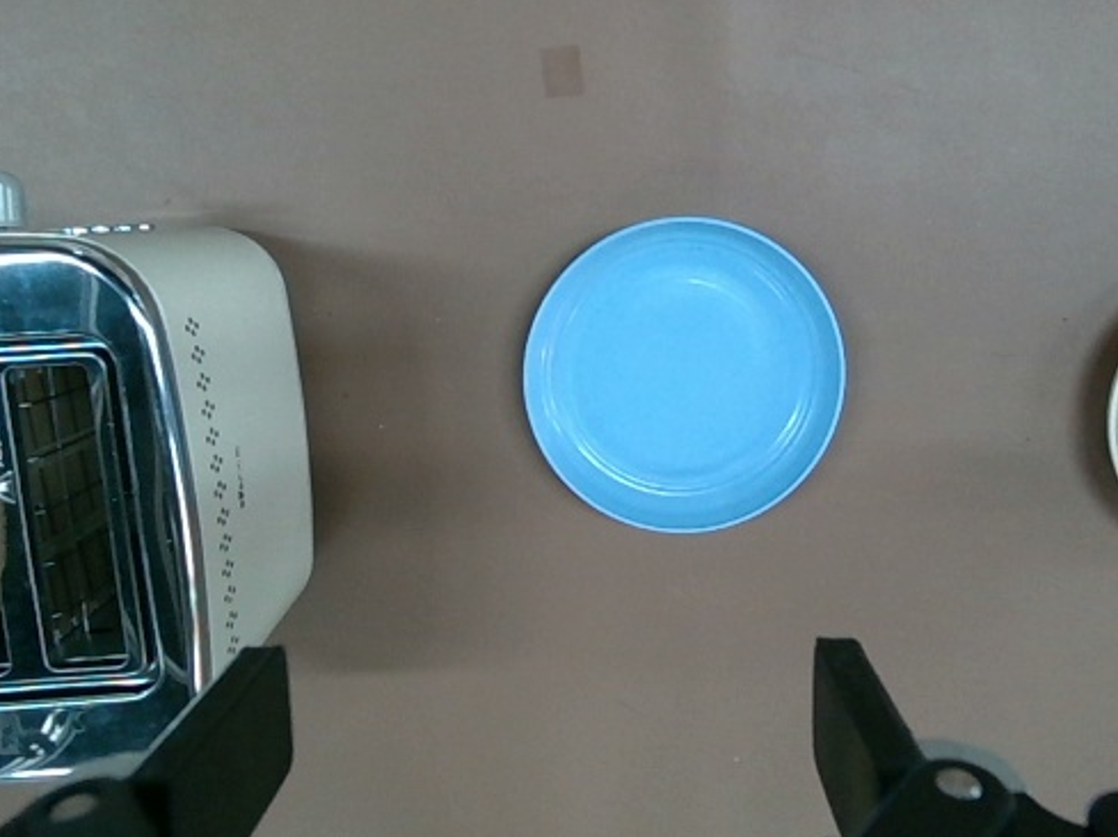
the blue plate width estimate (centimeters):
19.8
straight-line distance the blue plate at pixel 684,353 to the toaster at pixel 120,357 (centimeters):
31.3
